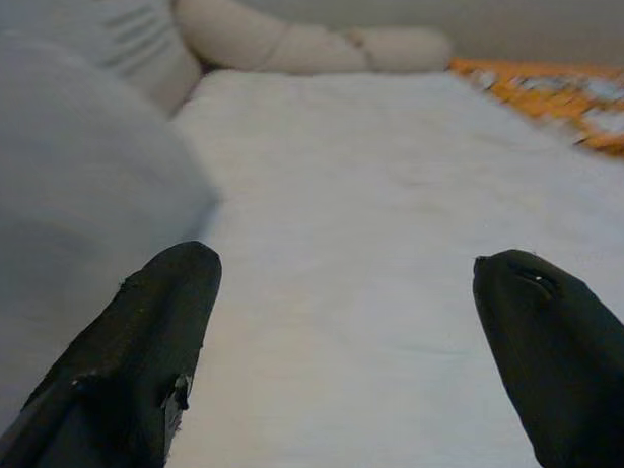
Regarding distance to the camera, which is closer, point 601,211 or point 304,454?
point 304,454

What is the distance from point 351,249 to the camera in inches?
18.17

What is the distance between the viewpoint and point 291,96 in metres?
0.90

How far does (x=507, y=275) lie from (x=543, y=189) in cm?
59.7

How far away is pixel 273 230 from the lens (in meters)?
0.48

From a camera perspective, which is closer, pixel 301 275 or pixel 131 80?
pixel 301 275

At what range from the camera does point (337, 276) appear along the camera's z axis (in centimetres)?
42.1

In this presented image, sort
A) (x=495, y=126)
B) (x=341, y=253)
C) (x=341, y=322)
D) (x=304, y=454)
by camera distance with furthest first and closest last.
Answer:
(x=495, y=126) → (x=341, y=253) → (x=341, y=322) → (x=304, y=454)

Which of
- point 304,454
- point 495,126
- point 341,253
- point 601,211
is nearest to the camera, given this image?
point 304,454

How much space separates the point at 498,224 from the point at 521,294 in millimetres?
480

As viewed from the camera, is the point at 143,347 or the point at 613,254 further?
the point at 613,254

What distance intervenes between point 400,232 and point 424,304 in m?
0.12

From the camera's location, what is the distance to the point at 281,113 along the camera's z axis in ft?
2.72

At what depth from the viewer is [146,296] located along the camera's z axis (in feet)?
0.24

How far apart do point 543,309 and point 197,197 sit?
0.41 metres

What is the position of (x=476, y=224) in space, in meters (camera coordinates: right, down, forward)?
(0.207, -0.011, 0.517)

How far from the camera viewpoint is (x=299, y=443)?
10.90 inches

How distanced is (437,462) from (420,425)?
26 millimetres

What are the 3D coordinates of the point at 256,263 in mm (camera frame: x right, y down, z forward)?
(-58, 31, 429)

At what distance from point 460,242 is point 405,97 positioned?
53.6 centimetres

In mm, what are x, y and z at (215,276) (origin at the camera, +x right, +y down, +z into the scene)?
(-23, 10, 100)

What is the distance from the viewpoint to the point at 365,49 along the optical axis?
1.08 metres

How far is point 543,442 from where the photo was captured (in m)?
0.07
